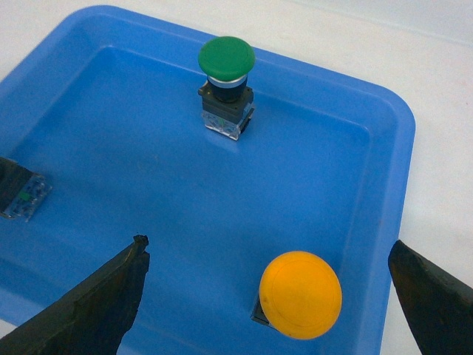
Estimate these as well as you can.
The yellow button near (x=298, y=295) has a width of 1.6 inches.
